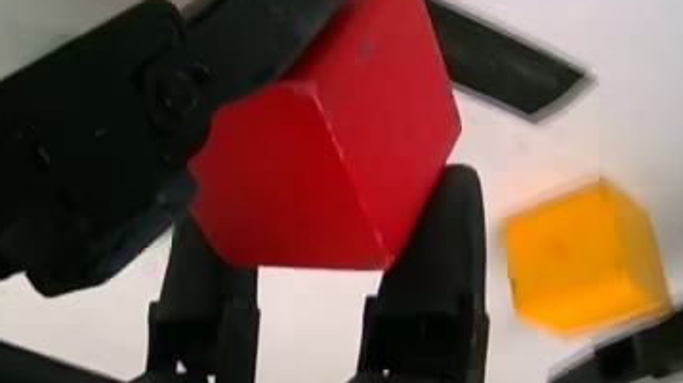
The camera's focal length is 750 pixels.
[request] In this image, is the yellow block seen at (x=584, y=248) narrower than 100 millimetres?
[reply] Yes
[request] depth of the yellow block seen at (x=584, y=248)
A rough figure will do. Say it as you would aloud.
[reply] Two hundred ninety-six millimetres
